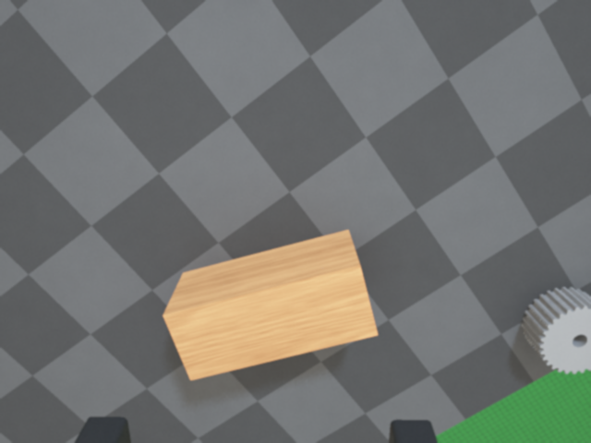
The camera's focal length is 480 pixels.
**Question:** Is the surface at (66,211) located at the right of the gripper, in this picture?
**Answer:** no

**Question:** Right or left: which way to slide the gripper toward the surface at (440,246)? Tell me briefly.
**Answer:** Should be right.

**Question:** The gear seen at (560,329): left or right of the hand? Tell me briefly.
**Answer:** From what I can see, right.

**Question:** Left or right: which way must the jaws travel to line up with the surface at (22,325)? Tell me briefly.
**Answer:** Left, I think.

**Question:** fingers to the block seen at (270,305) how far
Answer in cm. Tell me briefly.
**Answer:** About 12.0 cm from the block seen at (270,305).

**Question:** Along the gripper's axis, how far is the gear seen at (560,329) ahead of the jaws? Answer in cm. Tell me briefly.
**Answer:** Around 14.4 cm to go.

